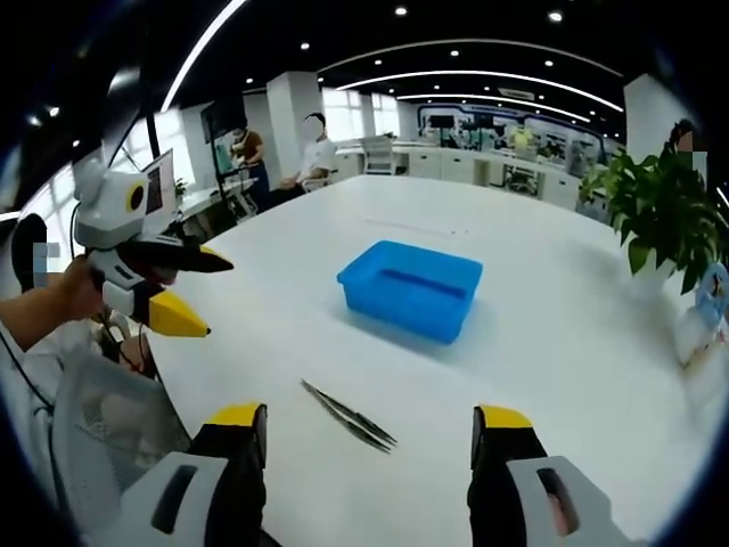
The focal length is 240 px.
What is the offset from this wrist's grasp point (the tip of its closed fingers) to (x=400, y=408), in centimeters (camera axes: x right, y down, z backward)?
(2.8, 5.6, -9.1)

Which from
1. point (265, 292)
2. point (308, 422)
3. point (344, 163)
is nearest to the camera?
point (308, 422)

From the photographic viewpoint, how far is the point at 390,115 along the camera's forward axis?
192.55 inches

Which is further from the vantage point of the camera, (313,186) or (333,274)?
(313,186)

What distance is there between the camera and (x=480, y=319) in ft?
0.98

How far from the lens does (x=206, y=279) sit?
45.8cm

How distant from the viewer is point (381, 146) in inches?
99.10

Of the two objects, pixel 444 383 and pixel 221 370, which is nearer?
pixel 444 383

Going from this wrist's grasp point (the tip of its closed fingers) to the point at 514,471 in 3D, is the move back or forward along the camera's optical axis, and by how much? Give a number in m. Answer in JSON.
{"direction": "back", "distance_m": 0.060}

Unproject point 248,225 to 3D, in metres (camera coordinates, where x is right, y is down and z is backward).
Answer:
(-0.397, -0.215, -0.716)

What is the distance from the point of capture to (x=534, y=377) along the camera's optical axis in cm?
21.5

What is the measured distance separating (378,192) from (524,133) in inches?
174.10

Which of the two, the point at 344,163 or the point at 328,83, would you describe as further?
the point at 328,83

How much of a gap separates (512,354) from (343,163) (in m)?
3.30

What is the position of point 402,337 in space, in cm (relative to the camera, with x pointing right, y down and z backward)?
(4.3, 6.0, -29.1)

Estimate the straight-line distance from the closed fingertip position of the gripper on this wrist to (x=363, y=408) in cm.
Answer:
11.0

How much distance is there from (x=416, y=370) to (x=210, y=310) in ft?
1.18

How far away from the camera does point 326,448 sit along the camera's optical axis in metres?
0.19

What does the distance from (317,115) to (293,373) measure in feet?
7.67

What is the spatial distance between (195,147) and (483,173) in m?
4.55

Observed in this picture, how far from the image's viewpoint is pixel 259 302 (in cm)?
37.3

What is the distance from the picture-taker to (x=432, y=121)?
383.8 cm

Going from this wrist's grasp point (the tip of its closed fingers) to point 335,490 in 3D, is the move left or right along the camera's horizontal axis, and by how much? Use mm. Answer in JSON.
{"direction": "left", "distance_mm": 32}

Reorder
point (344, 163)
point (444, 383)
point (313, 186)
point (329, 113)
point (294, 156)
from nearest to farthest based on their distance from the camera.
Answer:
point (444, 383) < point (313, 186) < point (344, 163) < point (294, 156) < point (329, 113)

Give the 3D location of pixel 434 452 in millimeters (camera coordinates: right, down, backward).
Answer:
(60, 147, -174)

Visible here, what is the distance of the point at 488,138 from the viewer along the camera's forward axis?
3.61 m

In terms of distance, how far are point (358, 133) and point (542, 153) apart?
13.160 feet
